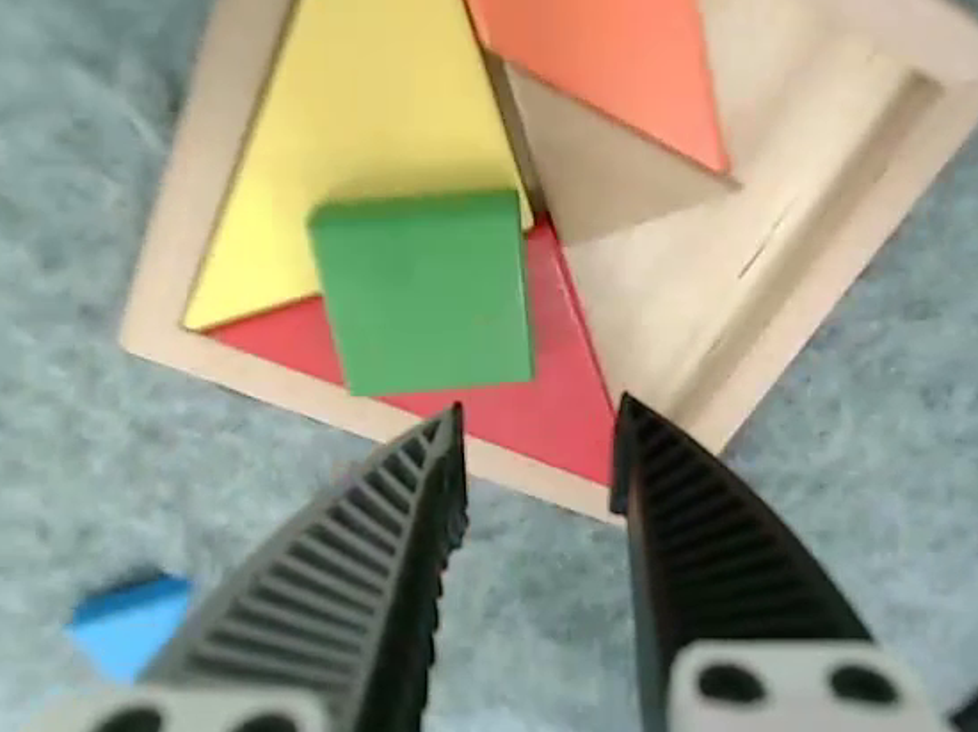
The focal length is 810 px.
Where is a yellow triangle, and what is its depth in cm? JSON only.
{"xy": [372, 95], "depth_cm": 11.7}
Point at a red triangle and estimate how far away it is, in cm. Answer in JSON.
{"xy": [568, 393], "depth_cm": 15.7}
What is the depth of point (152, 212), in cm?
13.6
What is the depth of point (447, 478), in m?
0.111
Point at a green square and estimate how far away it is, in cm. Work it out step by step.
Location: (424, 290)
Edges: (324, 301), (526, 284)
Span in pixels = sqrt((526 - 324)**2 + (301 - 284)**2) = 203 px
Physical span ~ 3.3 cm
Depth = focal length * physical span / span in pixels = 810 * 3.3 / 203 = 13.2 cm
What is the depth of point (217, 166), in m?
0.123
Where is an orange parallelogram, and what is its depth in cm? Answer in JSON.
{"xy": [600, 25], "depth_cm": 11.4}
